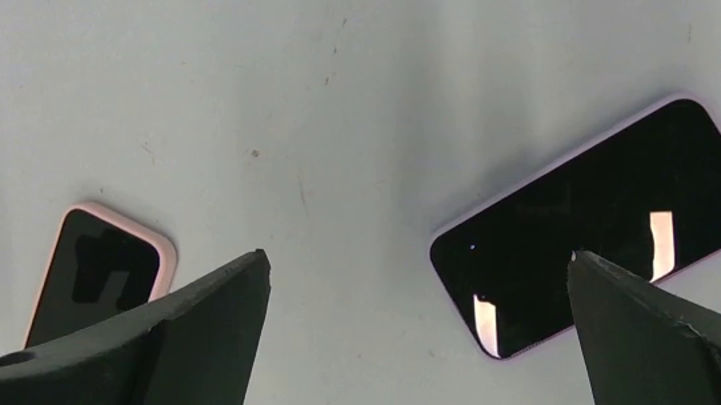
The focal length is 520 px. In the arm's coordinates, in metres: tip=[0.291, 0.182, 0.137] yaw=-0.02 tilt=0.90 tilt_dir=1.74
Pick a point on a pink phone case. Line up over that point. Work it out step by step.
Pink phone case: at (645, 112)
Spot straight below the gripper: (472, 237)
Gap right in the picture ≈ 0.081 m
Gap up in the picture ≈ 0.059 m
Picture right, in the arm's axes = (cos(yaw), sin(yaw)) = (cos(-0.02), sin(-0.02)) = (1.000, -0.020)
Picture up, in the arm's axes = (-sin(yaw), cos(yaw)) = (0.020, 1.000)
Move = gap right · picture right + gap up · picture up = 0.081 · (1.000, -0.020) + 0.059 · (0.020, 1.000) = (0.082, 0.057) m
Goal = tip + move = (0.291, 0.182) + (0.082, 0.057) = (0.373, 0.239) m
Distance to move = √(0.082² + 0.057²) = 0.100 m
Lined up before the move (within 0.02 m)? 0.100 ≥ 0.02, so no
